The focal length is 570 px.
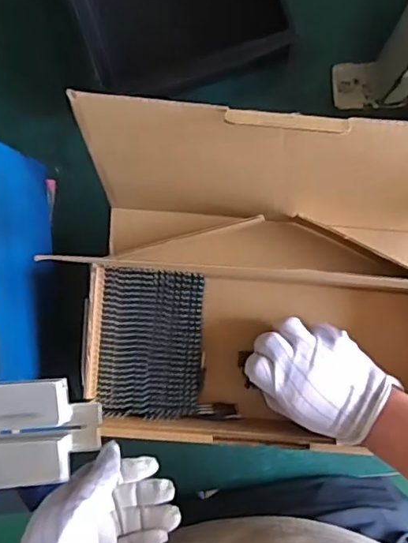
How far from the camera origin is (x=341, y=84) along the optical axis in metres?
0.61

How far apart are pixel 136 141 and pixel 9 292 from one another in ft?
0.54

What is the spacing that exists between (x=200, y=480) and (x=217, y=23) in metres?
0.51

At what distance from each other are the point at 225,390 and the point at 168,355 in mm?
71

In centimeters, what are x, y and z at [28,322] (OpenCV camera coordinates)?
(-15.3, 4.6, 53.3)

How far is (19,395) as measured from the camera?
320mm

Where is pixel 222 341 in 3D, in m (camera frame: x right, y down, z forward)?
(0.020, 0.070, 0.566)

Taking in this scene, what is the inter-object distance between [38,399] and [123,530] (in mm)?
210

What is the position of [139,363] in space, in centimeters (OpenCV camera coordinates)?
(-5.8, 8.7, 54.5)

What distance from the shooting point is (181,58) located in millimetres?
617

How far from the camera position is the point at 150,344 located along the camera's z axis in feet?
1.79

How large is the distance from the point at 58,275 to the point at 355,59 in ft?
1.28

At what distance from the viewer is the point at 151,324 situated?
0.55m

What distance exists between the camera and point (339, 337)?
507 mm

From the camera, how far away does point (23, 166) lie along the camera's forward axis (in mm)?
542

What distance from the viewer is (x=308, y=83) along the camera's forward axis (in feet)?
2.02

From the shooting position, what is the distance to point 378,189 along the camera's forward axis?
48.7 cm

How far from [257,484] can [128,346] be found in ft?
0.77
